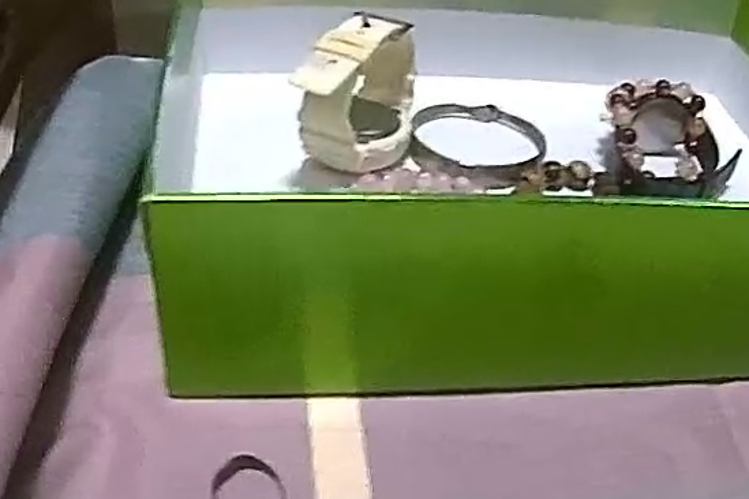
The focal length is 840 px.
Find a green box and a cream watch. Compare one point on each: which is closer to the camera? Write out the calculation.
Green box: pixel (283, 295), depth ≈ 21.8 cm
Cream watch: pixel (336, 97), depth ≈ 28.8 cm
Compare the depths: 21.8 < 28.8
Answer: green box
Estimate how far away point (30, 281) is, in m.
0.23
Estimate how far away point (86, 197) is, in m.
0.26
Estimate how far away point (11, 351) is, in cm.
20.9
